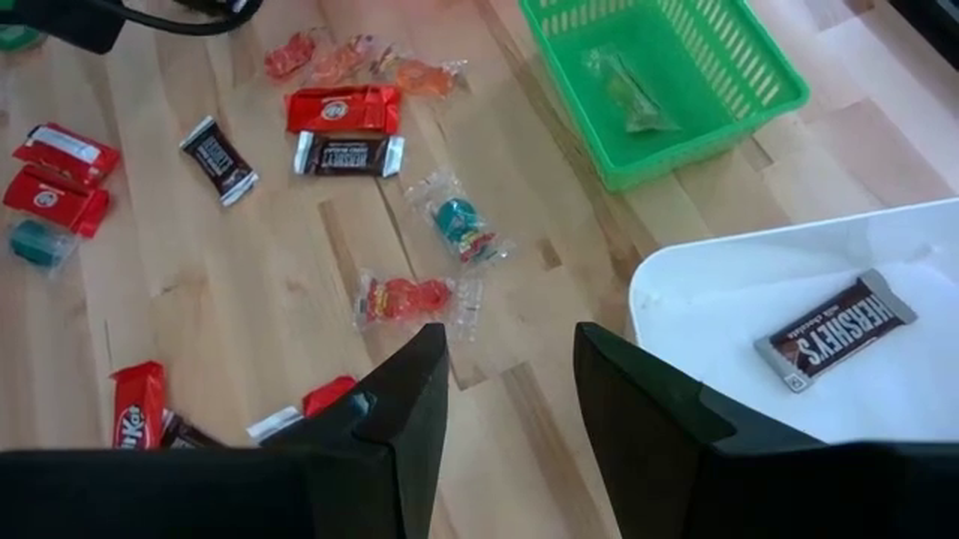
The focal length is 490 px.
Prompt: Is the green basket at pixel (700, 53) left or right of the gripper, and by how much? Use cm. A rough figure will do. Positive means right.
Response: 13

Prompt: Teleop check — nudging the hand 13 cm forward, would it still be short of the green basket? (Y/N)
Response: Y

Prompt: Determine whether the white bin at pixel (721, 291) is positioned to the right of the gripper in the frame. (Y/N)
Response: Y

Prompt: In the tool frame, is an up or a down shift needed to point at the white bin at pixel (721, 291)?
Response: down

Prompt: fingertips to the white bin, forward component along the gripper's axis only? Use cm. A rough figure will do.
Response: 16

